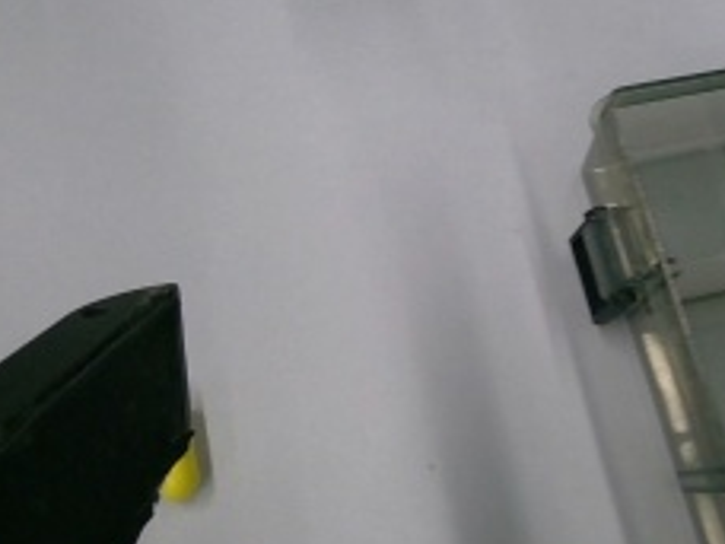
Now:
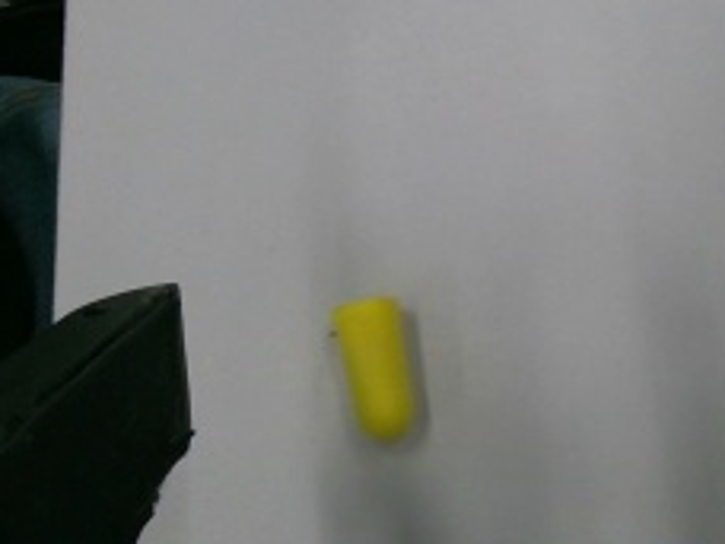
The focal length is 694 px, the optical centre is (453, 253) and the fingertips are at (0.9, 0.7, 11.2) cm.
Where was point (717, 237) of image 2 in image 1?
[408, 334]
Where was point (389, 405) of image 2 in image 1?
[183, 478]
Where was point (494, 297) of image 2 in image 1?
[257, 393]
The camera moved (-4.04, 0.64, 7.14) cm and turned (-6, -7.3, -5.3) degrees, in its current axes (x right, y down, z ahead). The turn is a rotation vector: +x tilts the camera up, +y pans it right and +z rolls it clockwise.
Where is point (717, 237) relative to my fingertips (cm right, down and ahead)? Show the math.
Match in image 1: (408, 334)
Lens distortion: small
Without the rotation = (408, 334) rotated by (6, 7.3, 5.3) degrees = (493, 261)
Shift in x = 493 - 717 = -224 px
Pixels from centre = 493 - 453 = 40 px
Depth = (focal length * move right - pixels from centre * move ahead) / shift = (694 * (-4.04) - 40 * 7.14) / (-224) = (-2803.76 - 285.6) / (-224) = -3089.36 / (-224) = 13.8 cm
Right of the camera = (x - centre x) * depth / focal length = (717 - 453) * 13.8 / 694 = 5.2 cm
Down from the camera = (y - centre y) * depth / focal length = (237 - 253) * 13.8 / 694 = -0.3 cm
From the fingertips = (right, down, depth) - fingertips = (5.2, -0.3, 13.8) - (0.9, 0.7, 11.2) = (4.3, -1.0, 2.6) cm
Is that point where the fingertips would close? no
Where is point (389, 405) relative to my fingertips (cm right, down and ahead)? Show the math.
Match in image 1: (183, 478)
Lens distortion: small
Without the rotation = (183, 478) rotated by (6, 7.3, 5.3) degrees = (271, 373)
Shift in x = 271 - 389 = -118 px
Pixels from centre = 271 - 453 = -182 px
Depth = (focal length * move right - pixels from centre * move ahead) / shift = (694 * (-4.04) - (-182) * 7.14) / (-118) = (-2803.76 - (-1299.48)) / (-118) = -1504.28 / (-118) = 12.7 cm
Right of the camera = (x - centre x) * depth / focal length = (389 - 453) * 12.7 / 694 = -1.2 cm
Down from the camera = (y - centre y) * depth / focal length = (405 - 253) * 12.7 / 694 = 2.8 cm
From the fingertips = (right, down, depth) - fingertips = (-1.2, 2.8, 12.7) - (0.9, 0.7, 11.2) = (-2.1, 2.1, 1.5) cm
Is that point where the fingertips would close? no
